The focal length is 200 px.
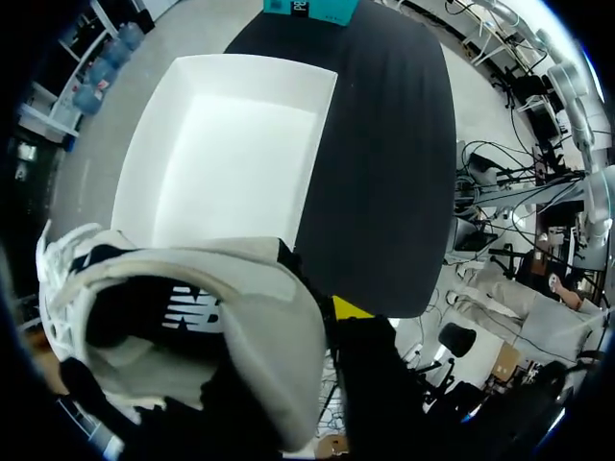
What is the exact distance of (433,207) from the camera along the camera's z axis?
0.440 meters

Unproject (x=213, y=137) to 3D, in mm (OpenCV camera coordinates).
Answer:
(-204, -185, 358)

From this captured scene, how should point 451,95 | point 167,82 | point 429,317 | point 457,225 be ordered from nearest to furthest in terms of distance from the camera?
point 167,82 → point 451,95 → point 457,225 → point 429,317

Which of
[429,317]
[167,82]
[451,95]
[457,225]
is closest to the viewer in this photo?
[167,82]

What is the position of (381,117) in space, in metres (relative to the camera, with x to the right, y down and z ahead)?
(0.169, -0.262, 0.417)

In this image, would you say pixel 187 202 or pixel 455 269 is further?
pixel 455 269

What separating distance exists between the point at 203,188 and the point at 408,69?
66.7cm

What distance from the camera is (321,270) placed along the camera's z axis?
1.312ft

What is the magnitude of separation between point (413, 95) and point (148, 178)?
68.6 centimetres

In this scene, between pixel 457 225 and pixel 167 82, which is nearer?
pixel 167 82

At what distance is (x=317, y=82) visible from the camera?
0.283 m

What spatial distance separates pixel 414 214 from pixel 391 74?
40.6cm

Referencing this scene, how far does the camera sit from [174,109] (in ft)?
0.977

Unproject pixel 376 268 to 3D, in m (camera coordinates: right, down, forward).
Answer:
(0.140, 0.090, 0.418)

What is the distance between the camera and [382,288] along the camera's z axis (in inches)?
16.59

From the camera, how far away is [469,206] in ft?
3.395

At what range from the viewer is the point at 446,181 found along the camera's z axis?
447 millimetres

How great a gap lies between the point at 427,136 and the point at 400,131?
9.1 cm

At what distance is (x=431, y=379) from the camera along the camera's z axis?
1.320 meters

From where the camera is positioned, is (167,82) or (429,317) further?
(429,317)

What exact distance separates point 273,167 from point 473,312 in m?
1.710

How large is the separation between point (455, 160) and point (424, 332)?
57.67 inches

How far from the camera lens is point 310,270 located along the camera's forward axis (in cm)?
39.7
